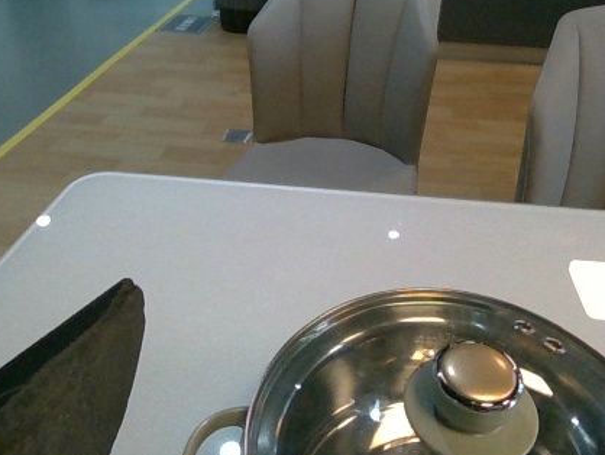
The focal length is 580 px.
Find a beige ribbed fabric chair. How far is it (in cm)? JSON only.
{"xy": [345, 61], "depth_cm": 153.7}
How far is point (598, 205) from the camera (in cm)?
122.9
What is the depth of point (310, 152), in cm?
155.8
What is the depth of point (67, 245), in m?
0.695
